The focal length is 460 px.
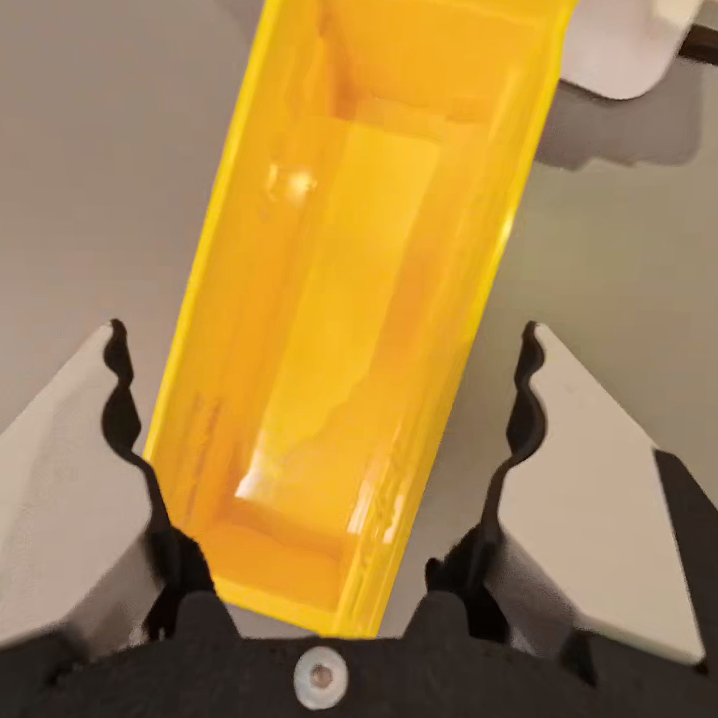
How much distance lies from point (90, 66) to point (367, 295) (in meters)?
0.29

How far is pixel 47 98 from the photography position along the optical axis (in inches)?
13.31

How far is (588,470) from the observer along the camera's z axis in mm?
82

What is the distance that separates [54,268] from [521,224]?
0.36m

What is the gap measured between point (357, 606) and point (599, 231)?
29.9 centimetres

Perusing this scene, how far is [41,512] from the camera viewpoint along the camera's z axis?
0.07m

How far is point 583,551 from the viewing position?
0.07 meters

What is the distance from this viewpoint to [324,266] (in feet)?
0.88

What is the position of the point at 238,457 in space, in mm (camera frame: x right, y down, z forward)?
(-71, 57, 263)

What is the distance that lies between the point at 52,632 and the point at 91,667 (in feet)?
0.04

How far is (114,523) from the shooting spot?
68 millimetres

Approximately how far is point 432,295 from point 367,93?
0.455ft

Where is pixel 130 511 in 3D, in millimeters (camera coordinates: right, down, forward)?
(-36, 24, 70)

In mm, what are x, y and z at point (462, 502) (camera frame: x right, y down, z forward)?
(78, 109, 358)

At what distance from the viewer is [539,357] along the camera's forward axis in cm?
11.5

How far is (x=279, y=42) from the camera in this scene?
177 mm

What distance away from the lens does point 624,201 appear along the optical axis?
0.34 m
